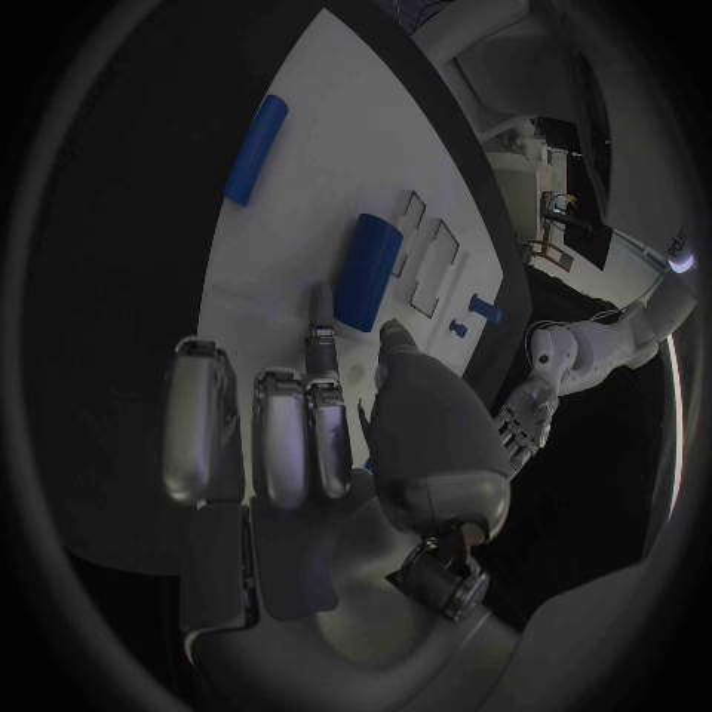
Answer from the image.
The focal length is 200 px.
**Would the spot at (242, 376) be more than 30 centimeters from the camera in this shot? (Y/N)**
N.

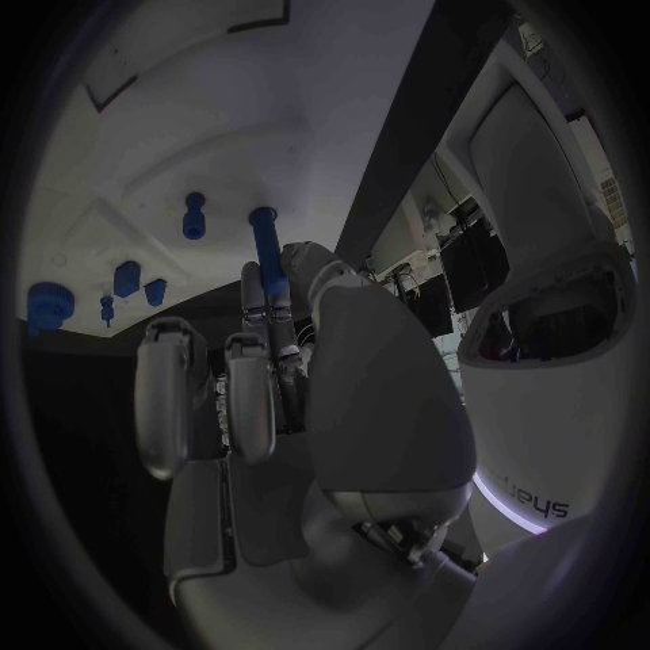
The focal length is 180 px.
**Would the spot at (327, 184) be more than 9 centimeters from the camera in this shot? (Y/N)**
Y.

